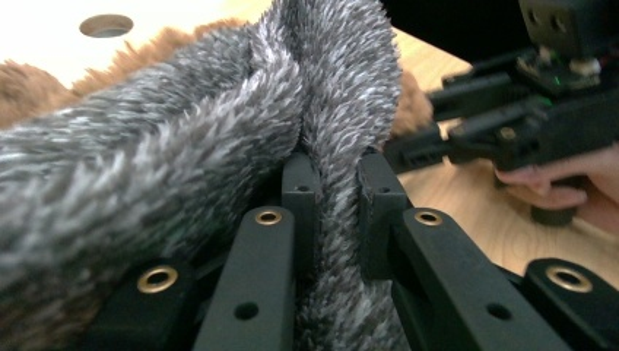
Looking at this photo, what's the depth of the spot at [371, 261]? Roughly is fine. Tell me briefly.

The depth of the spot at [371, 261] is 9cm.

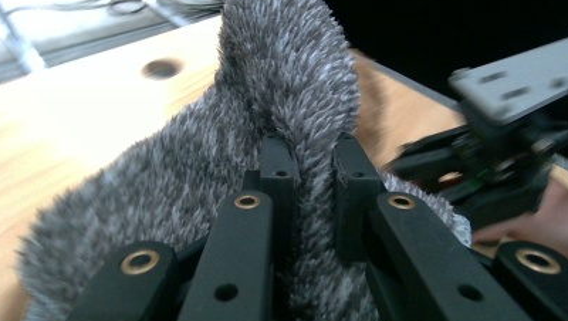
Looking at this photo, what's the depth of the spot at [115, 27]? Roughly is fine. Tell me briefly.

The depth of the spot at [115, 27] is 167cm.

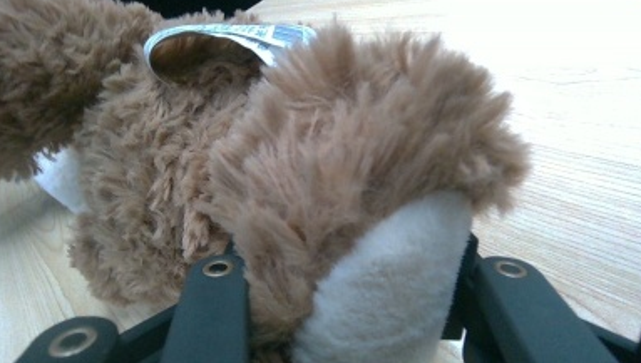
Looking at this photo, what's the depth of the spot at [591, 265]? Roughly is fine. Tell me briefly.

The depth of the spot at [591, 265] is 14cm.

